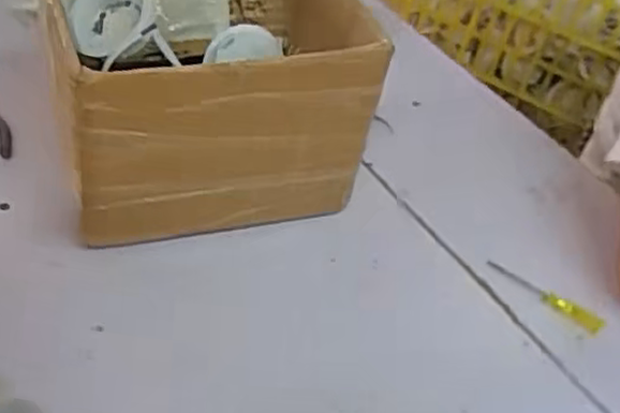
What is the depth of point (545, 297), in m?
0.56
